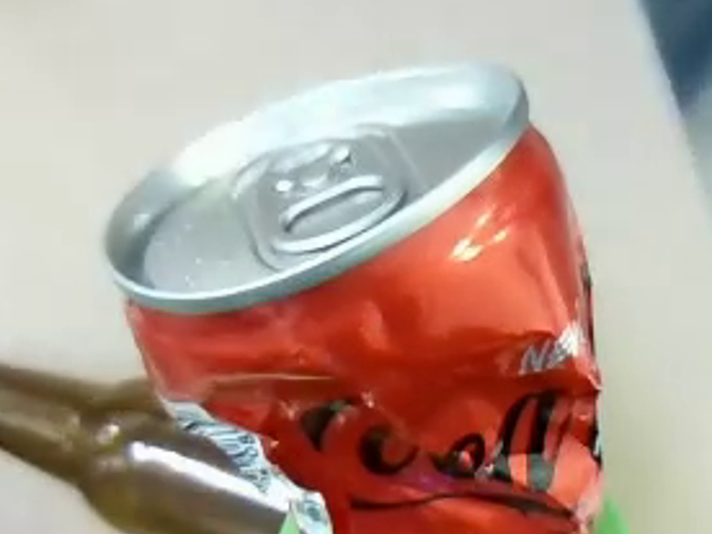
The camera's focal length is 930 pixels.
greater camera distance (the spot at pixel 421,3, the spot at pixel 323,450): the spot at pixel 421,3
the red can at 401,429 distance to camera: 11 cm
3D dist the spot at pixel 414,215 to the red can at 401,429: 3 cm
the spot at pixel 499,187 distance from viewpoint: 11 cm
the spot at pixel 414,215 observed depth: 10 cm
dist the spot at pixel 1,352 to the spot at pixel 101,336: 4 cm
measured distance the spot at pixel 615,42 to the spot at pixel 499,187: 24 cm
